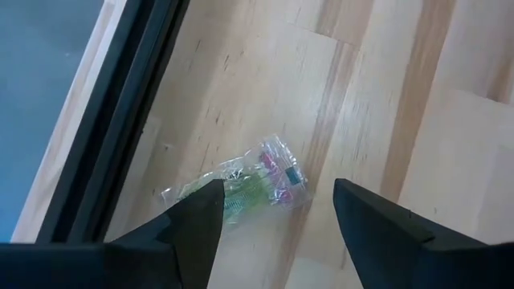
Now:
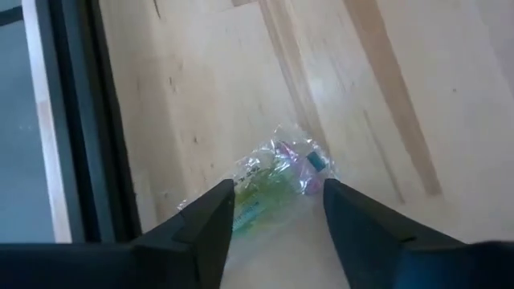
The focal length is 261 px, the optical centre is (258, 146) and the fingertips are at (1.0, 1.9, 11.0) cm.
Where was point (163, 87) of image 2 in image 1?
[217, 60]
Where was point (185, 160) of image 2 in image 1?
[199, 129]
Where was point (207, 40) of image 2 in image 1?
[277, 45]
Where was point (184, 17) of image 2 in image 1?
[270, 13]
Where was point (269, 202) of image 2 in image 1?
[246, 203]
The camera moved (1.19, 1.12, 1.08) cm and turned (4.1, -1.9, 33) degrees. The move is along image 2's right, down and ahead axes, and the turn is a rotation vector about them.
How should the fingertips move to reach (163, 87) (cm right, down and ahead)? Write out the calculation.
Match in image 1: (217, 60)
Lens distortion: small
Corrected for the turn = (217, 60) rotated by (-4.1, 1.9, -33) degrees = (192, 112)
Parallax in x = 192 − 163 = 29 px
Pixels from centre = 192 − 258 = -66 px
Depth = (focal length × move right − pixels from centre × move ahead) / parallax = (261 × 1.19 − (-66) × 1.08) / 29 = (310.59 − (-71.28)) / 29 = 381.87 / 29 = 13.2 cm
Right of the camera = (x − centre x) × depth / focal length = (163 − 258) × 13.2 / 261 = -4.8 cm
Down from the camera = (y − centre y) × depth / focal length = (87 − 146) × 13.2 / 261 = -3.0 cm
Offset = (right, down, depth) − fingertips = (-4.8, -3.0, 13.2) − (1.0, 1.9, 11.0) = (-5.8, -4.9, 2.2) cm
If I closed now, would that point be between the fingertips? no
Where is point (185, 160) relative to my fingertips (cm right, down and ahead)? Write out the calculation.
Match in image 1: (199, 129)
Lens distortion: small
Corrected for the turn = (199, 129) rotated by (-4.1, 1.9, -33) degrees = (213, 179)
Parallax in x = 213 − 185 = 28 px
Pixels from centre = 213 − 258 = -45 px
Depth = (focal length × move right − pixels from centre × move ahead) / parallax = (261 × 1.19 − (-45) × 1.08) / 28 = (310.59 − (-48.6)) / 28 = 359.19 / 28 = 12.8 cm
Right of the camera = (x − centre x) × depth / focal length = (185 − 258) × 12.8 / 261 = -3.6 cm
Down from the camera = (y − centre y) × depth / focal length = (160 − 146) × 12.8 / 261 = 0.7 cm
Offset = (right, down, depth) − fingertips = (-3.6, 0.7, 12.8) − (1.0, 1.9, 11.0) = (-4.6, -1.2, 1.8) cm
If I closed now, would that point be between the fingertips? no
